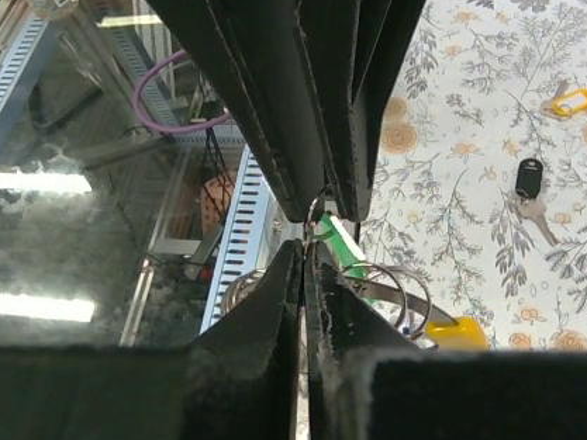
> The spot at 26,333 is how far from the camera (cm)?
54.2 cm
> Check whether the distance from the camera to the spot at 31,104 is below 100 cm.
yes
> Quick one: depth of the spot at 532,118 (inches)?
21.7 in
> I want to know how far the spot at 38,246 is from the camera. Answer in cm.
59.0 cm
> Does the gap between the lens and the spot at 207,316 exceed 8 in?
yes
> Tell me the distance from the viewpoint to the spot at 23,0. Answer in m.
0.802 m
